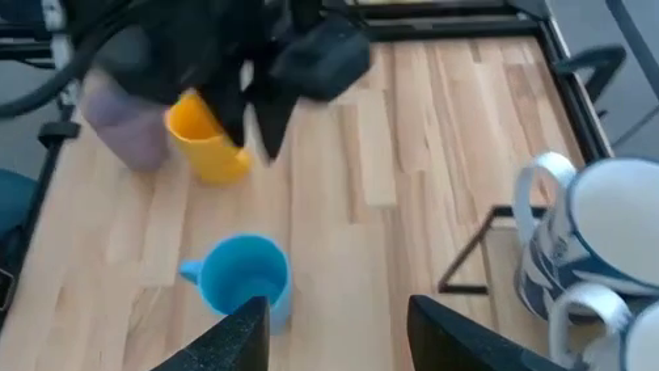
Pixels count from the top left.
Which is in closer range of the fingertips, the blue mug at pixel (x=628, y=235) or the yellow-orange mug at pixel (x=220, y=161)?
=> The blue mug.
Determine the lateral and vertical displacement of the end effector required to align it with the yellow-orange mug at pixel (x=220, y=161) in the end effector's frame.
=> 0.110 m to the left, 0.039 m down.
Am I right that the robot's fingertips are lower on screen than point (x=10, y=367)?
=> No.
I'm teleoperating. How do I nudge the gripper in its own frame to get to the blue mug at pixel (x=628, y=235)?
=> 0.170 m to the right, 0.024 m down, 0.122 m forward.
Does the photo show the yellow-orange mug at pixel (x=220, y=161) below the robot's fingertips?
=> No.
